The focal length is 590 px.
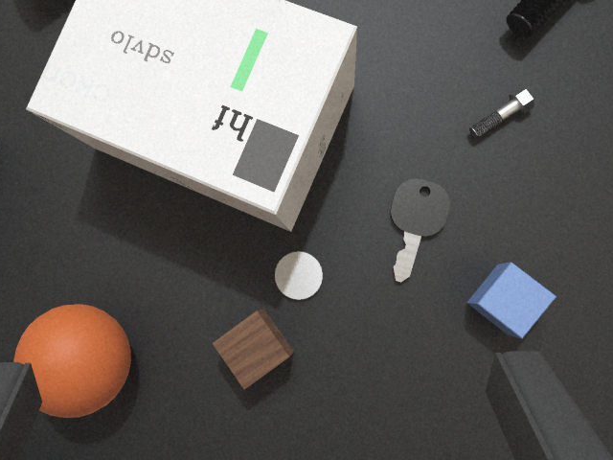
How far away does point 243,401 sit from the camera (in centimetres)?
22.4

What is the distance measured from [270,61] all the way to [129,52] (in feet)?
0.146

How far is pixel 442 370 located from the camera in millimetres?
221

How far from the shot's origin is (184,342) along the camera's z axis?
0.227 meters

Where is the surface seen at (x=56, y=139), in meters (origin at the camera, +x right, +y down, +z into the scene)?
(-0.103, -0.037, 0.239)

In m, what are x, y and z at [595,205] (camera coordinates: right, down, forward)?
(0.105, -0.009, 0.223)

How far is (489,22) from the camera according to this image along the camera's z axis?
9.16 inches

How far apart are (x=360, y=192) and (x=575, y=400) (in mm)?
106

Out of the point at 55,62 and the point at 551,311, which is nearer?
the point at 55,62

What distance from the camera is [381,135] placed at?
0.757ft

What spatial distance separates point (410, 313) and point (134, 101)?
0.123 metres

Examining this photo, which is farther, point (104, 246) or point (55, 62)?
point (104, 246)

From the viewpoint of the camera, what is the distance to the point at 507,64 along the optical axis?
23.1 cm

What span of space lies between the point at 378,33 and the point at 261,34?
7.1 cm

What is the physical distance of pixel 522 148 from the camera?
0.227m

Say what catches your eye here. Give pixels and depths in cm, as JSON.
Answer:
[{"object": "key", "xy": [417, 218], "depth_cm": 22.4}, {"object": "bolt", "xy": [515, 104], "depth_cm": 22.2}, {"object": "box", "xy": [205, 93], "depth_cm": 18.0}, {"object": "ball", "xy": [76, 358], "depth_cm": 19.1}, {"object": "coin", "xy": [298, 275], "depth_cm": 22.5}, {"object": "block", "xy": [253, 348], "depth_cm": 20.6}]

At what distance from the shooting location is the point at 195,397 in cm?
22.5
